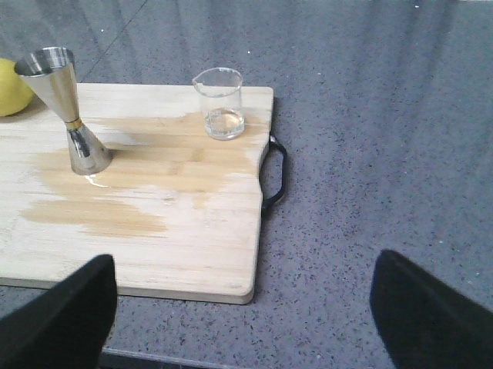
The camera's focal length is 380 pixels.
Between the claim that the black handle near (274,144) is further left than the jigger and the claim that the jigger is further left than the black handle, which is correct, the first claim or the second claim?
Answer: the second claim
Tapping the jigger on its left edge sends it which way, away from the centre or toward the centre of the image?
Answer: toward the centre
